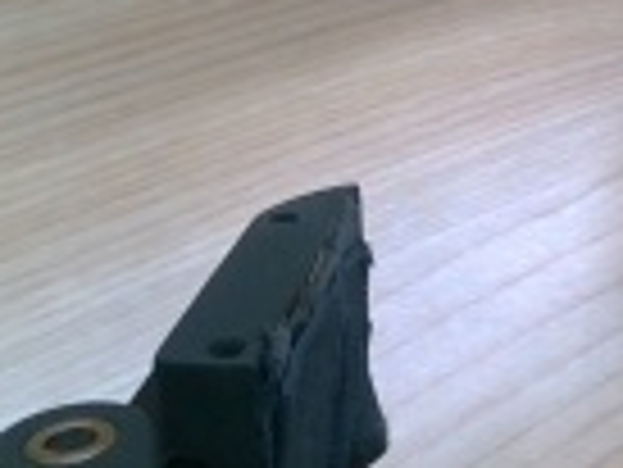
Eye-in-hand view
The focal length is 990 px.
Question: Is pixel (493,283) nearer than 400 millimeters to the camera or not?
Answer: yes

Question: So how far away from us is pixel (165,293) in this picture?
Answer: 166 millimeters

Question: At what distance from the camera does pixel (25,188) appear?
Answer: 171 millimeters

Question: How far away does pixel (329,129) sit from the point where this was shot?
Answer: 183 millimeters

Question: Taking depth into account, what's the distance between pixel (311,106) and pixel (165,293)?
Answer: 44 millimeters

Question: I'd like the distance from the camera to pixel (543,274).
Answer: 176 millimeters

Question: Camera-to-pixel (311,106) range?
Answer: 185 millimeters

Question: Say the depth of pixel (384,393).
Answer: 163 millimeters

